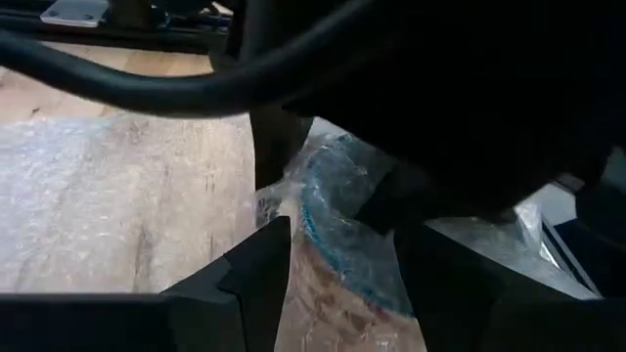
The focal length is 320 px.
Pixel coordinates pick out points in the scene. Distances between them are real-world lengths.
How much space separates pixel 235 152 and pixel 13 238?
0.15 metres

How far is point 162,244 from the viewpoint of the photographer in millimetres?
205

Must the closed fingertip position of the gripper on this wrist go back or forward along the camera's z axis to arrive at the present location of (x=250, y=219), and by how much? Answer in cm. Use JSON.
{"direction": "forward", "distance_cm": 11.5}

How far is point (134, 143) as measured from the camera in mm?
246

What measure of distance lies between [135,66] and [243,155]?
167 millimetres

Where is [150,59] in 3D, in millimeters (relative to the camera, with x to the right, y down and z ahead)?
(-172, -125, 326)

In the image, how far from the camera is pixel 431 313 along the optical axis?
8.0 cm

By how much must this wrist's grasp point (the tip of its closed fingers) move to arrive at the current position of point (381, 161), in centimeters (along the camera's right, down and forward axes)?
(1.7, -2.6, 2.1)

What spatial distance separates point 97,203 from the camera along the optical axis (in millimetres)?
214

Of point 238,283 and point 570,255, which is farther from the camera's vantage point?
point 570,255

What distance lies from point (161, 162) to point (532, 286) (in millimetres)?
242

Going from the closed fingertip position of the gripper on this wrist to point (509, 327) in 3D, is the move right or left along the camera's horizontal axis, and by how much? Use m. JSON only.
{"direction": "right", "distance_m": 0.023}

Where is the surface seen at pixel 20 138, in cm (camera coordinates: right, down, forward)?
(-21.9, -3.0, 23.2)

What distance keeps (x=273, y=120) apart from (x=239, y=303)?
91 mm

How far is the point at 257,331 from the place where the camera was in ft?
0.23

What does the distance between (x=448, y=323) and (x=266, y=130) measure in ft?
0.33

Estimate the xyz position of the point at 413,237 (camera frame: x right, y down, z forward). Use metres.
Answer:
(0.028, 0.016, 0.090)

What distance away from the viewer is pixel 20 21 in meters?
0.33

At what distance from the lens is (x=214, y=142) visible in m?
0.26

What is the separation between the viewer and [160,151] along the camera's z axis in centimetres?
24.5

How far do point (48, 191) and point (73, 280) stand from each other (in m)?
0.07

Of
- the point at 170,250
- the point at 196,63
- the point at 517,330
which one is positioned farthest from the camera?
the point at 196,63

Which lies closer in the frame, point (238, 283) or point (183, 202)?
point (238, 283)

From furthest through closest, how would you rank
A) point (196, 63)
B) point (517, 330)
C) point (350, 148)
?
point (196, 63)
point (350, 148)
point (517, 330)

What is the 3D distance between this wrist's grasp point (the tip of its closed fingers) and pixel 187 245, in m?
0.14

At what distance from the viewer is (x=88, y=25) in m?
0.33

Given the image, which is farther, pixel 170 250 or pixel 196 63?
pixel 196 63
